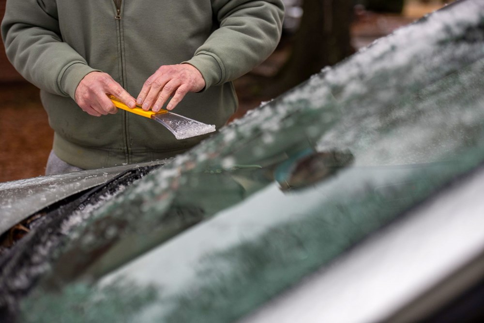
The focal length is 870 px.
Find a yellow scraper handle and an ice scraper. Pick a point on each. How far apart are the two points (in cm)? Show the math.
Yellow scraper handle: at (134, 110), depth ≈ 165.0 cm
Ice scraper: at (169, 120), depth ≈ 161.1 cm
Difference in the image plane ≈ 7.3 cm
Depth difference = 165.0 - 161.1 = 3.9 cm
Total distance = sqrt(difference in the image plane^2 + depth difference^2) = sqrt(7.3^2 + 3.9^2) = 8.3 cm
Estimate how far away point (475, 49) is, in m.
1.35
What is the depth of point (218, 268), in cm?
124.4
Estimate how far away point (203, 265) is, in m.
1.25
